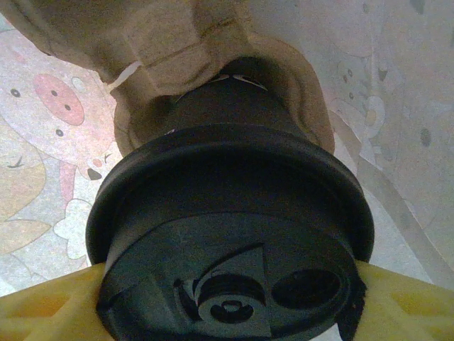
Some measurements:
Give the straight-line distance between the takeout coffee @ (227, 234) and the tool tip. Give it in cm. 3.9
